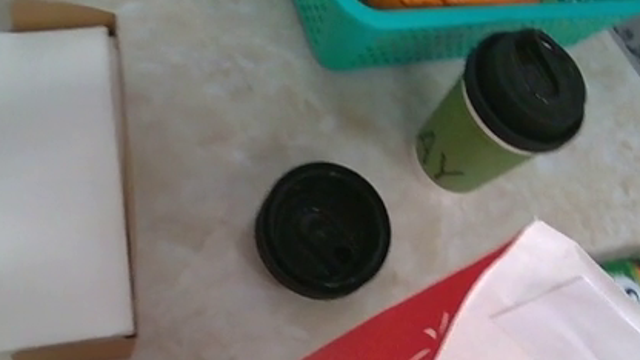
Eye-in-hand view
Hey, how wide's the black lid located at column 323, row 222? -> 8.8 cm
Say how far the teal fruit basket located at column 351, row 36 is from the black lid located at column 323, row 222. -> 13.1 cm
